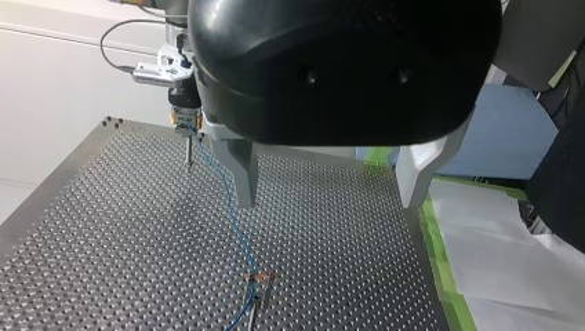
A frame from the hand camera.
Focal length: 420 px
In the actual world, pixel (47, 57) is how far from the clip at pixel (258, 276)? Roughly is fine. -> That's roughly 1.39 meters.
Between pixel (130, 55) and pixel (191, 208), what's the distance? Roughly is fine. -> Just about 0.92 meters.
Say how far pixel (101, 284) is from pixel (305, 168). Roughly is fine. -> Approximately 0.55 meters.
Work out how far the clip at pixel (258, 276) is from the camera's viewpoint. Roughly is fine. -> Estimated at 0.53 meters.
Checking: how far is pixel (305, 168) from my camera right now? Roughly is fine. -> It's about 1.06 meters away.
